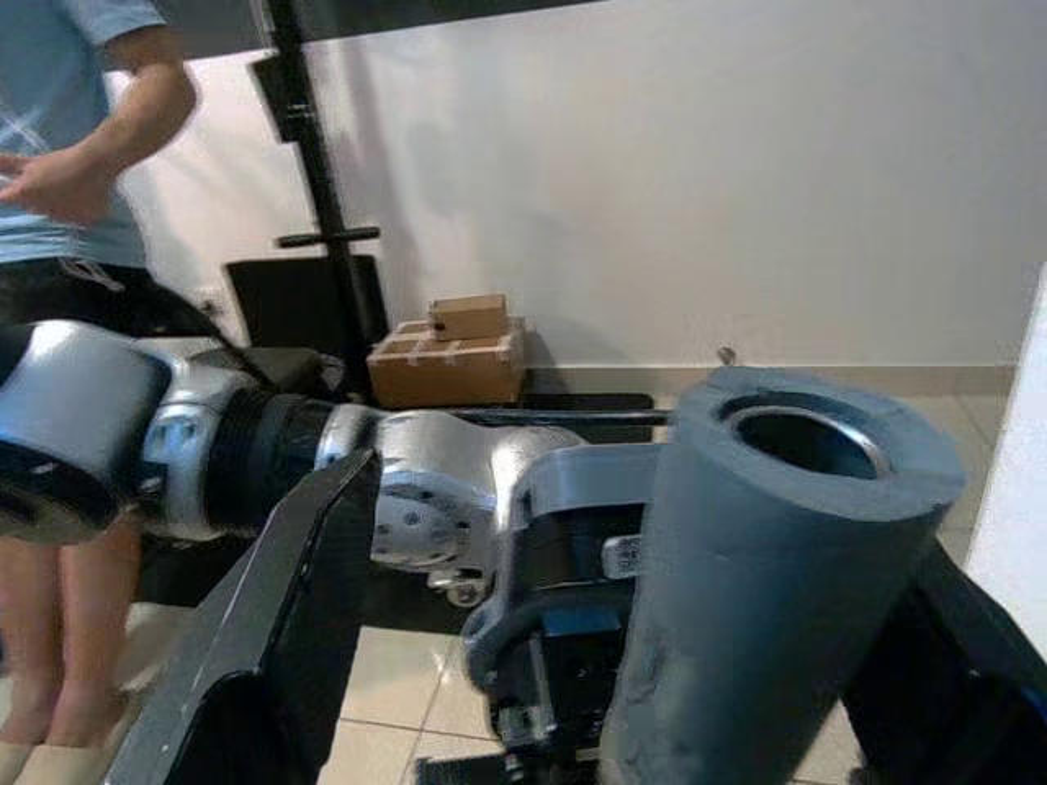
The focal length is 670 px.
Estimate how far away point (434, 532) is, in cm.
25.6
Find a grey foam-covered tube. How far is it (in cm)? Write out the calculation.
Pixel: (805, 491)
Opposite edges: (643, 565), (883, 623)
Apparent size = √((883 - 643)² + (623 - 565)²) = 247 px
True size ≈ 2.6 cm
Depth = focal length · true size / apparent size = 670 · 2.6 / 247 = 7.1 cm
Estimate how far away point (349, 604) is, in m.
0.088
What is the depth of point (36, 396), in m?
0.224
